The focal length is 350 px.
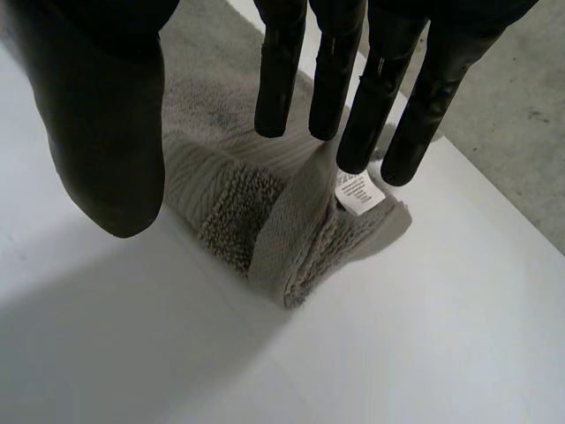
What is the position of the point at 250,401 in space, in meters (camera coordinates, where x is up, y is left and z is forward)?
(-0.125, 0.019, 0.226)

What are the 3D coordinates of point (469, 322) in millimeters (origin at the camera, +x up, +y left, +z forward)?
(-116, -194, 353)

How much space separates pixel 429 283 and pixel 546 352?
0.544 ft

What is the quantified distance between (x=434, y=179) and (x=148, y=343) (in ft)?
1.35

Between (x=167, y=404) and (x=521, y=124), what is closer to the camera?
(x=167, y=404)

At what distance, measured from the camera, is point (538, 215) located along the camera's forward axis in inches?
21.23

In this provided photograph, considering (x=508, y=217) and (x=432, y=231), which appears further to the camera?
(x=508, y=217)

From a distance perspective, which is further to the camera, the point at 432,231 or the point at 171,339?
the point at 432,231

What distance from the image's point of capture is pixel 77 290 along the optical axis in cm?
21.9

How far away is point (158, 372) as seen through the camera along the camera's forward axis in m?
0.21

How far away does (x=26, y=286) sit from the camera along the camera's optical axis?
0.21 metres

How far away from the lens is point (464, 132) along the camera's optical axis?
1.835ft

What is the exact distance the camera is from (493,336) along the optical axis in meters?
0.36

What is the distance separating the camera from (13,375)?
18.6 cm

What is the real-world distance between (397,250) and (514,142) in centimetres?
32.1

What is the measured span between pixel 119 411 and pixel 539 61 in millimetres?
626

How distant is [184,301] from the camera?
0.24 m

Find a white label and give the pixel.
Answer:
(355, 191)
